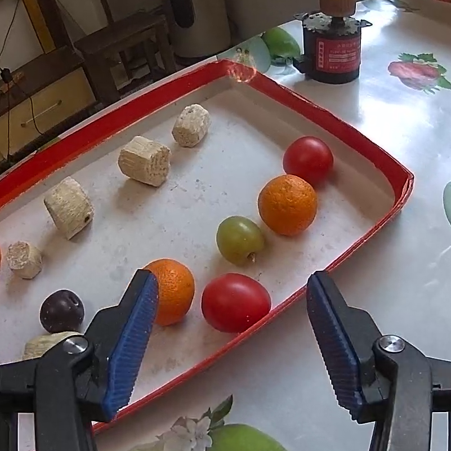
### Suppose the cork lid was accidentally set down in the red tomato at (235, 299)'s spot. To return it, should it go right or left in this view?
Right

### Scanning the image like a line of English text, which would you come to first, the cork lid or the red tomato at (235, 299)?
The red tomato

### Of the statements the cork lid is nearer or the red tomato at (235, 299) is nearer, regarding closeness to the lens, which one is an error?
The cork lid is nearer

